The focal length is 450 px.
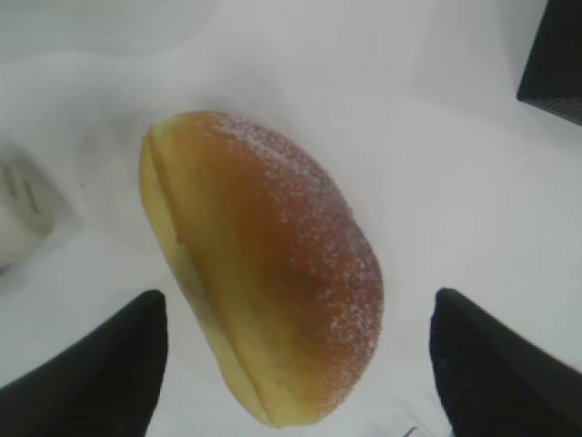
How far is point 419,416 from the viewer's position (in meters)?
0.219

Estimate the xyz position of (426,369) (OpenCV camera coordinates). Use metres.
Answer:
(0.064, 0.079, 0.216)

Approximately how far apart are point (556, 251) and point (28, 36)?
0.244 m

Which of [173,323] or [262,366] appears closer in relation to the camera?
[262,366]

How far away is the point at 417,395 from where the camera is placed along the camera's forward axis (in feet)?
0.713

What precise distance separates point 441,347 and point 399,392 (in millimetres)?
117

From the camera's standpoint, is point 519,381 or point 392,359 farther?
point 392,359

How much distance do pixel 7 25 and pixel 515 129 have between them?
204 millimetres

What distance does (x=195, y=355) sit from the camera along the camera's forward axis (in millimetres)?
181

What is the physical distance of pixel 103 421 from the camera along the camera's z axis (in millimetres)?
84

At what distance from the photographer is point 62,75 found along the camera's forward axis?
5.94 inches

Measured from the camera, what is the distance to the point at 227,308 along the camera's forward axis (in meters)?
0.124

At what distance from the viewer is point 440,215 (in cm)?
20.3

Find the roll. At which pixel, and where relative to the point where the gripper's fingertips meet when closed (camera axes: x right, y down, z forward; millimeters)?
(264, 272), offset (-10, -13, 0)

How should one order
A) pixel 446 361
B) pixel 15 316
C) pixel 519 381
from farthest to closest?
pixel 15 316 → pixel 446 361 → pixel 519 381

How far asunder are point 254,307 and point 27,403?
0.201ft

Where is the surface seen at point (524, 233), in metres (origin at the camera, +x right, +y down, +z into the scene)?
(0.112, 0.014, 0.218)

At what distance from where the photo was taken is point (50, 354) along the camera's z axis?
6.53 inches
